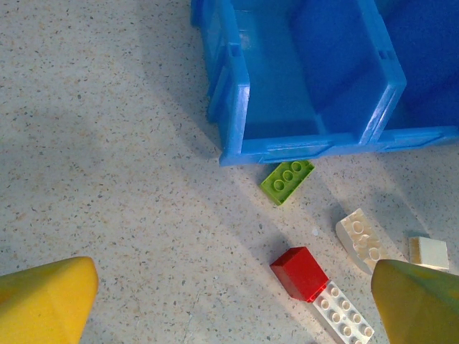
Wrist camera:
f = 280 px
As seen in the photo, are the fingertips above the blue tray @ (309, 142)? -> No.
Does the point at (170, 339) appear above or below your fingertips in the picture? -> The point at (170, 339) appears below the fingertips in the picture.
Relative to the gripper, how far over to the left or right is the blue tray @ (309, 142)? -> Something like 7.4 centimeters to the right.
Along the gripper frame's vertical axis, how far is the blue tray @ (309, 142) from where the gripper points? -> Move the gripper 2.7 centimeters down.
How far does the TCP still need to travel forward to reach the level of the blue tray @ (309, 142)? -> Around 19.2 centimeters forward.
